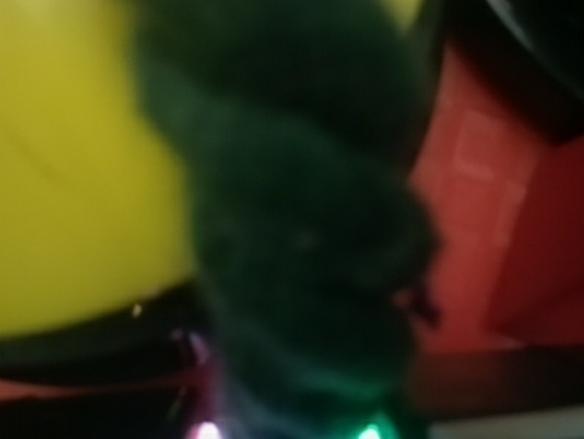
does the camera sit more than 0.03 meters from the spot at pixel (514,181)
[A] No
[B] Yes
[B] Yes
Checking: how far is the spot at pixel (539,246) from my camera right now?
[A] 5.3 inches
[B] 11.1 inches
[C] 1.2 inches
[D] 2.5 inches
[D] 2.5 inches
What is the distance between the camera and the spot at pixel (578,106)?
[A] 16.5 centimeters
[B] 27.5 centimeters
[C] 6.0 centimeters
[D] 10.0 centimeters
[C] 6.0 centimeters
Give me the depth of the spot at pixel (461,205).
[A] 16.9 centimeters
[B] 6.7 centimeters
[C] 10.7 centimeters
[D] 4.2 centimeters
[B] 6.7 centimeters
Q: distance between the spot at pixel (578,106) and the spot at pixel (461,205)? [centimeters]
1.9 centimeters.
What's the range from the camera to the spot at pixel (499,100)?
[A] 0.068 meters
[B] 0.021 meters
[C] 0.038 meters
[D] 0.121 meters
[A] 0.068 meters
